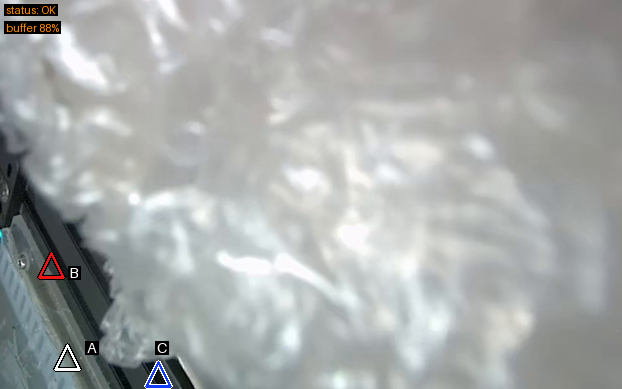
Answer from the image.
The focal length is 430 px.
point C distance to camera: 0.233 m
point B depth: 0.282 m
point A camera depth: 0.282 m
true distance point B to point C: 0.114 m
